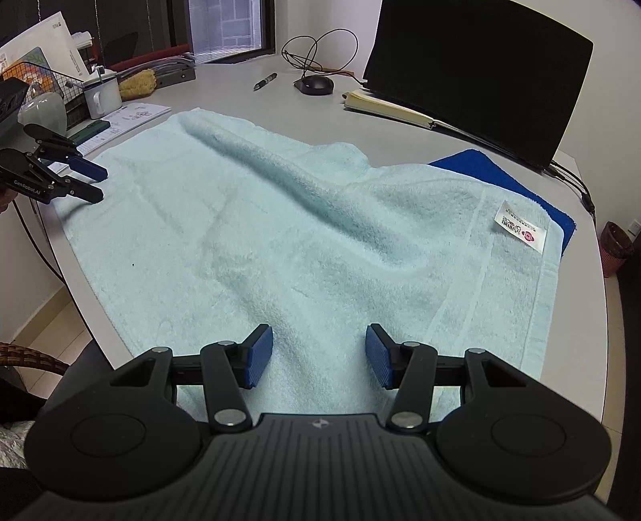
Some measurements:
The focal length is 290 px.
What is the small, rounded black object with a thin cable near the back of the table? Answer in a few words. a computer mouse
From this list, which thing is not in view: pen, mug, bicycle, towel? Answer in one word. bicycle
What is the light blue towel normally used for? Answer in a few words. drying things
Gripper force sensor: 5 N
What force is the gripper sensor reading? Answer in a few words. 5 N
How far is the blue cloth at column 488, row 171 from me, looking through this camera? The blue cloth at column 488, row 171 sits about 28.1 cm away.
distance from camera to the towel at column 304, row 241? It's about 21.9 cm away.
